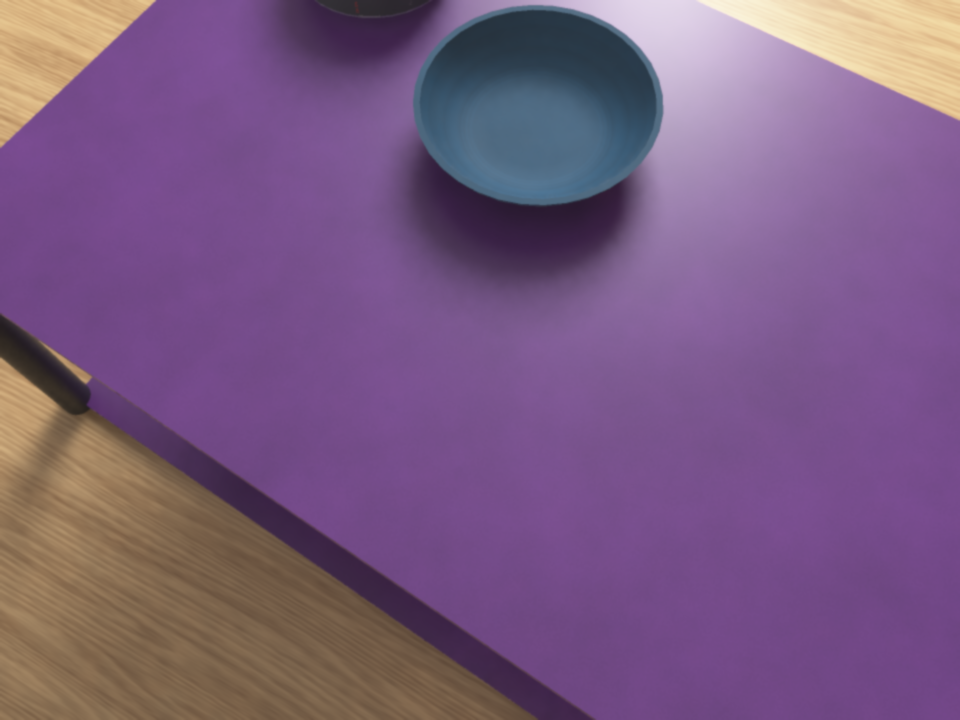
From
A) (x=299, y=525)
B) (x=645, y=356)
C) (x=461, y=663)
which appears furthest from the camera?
(x=299, y=525)

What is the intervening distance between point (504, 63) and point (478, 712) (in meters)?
0.34

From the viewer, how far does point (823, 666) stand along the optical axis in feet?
1.06

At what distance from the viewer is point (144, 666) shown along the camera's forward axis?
0.51 metres

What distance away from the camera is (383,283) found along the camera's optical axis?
388 mm

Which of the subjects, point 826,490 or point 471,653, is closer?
point 826,490

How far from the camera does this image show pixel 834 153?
412 mm

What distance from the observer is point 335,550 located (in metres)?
0.53

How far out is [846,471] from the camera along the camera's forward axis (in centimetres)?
35.1

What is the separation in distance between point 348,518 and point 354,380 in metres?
0.06

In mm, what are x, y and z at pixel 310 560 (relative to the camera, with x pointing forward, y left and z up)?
(523, 98, -116)

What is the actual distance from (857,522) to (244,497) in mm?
344

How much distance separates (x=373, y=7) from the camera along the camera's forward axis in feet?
1.43

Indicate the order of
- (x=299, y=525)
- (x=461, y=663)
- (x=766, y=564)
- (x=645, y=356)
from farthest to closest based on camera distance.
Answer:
(x=299, y=525)
(x=461, y=663)
(x=645, y=356)
(x=766, y=564)

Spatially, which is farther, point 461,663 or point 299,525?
point 299,525

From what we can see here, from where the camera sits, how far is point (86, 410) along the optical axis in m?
0.57

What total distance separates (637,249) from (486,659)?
247 millimetres

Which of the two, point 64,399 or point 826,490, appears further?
point 64,399

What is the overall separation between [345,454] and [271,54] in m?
0.21

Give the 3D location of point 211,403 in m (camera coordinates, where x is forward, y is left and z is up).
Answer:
(0.366, 0.108, -0.018)

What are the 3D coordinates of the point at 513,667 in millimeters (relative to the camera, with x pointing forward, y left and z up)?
(498, -18, -169)

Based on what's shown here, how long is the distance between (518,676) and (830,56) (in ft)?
1.64

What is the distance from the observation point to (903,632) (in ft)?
1.07
